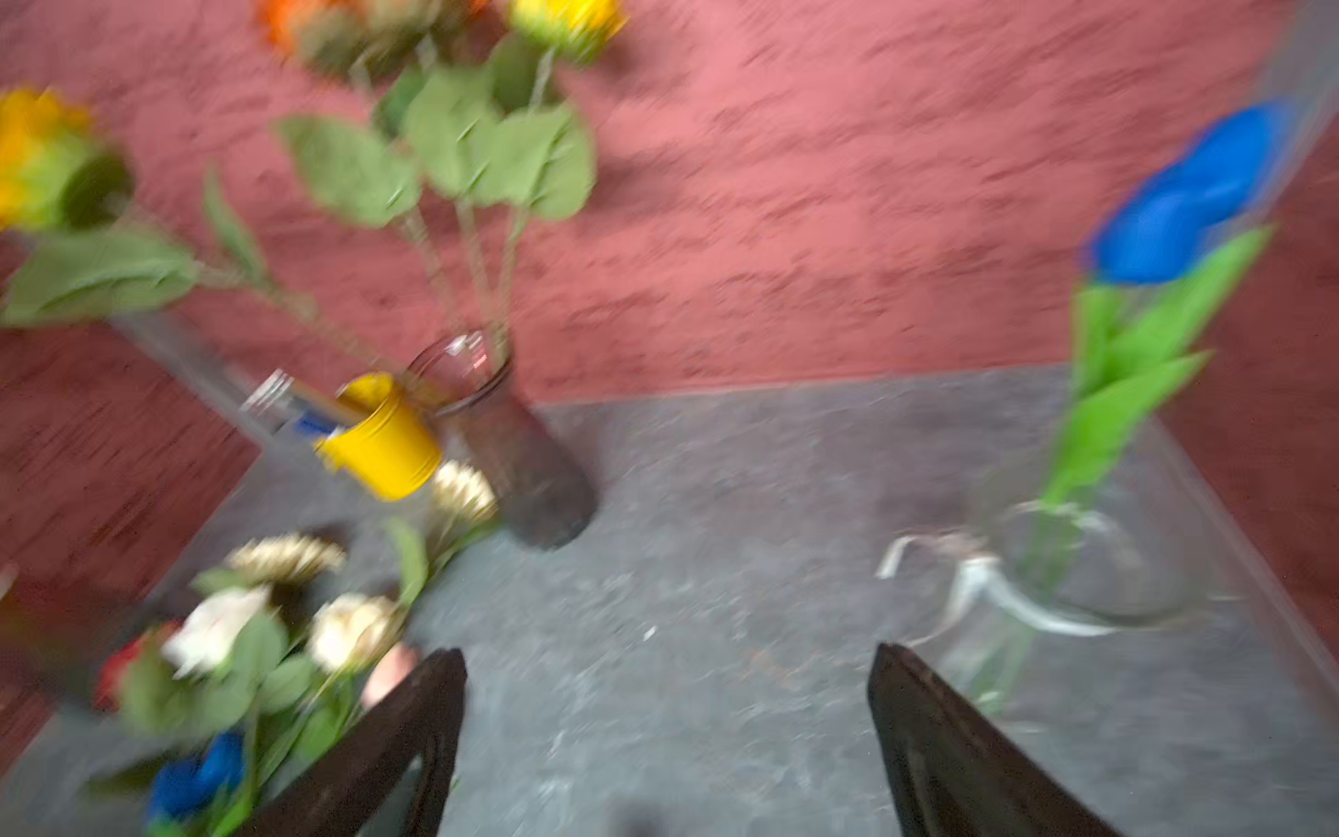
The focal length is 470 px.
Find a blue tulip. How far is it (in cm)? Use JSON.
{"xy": [188, 780], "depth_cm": 39.1}
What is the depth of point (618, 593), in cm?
45.7
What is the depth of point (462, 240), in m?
0.52
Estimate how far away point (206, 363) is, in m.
0.70
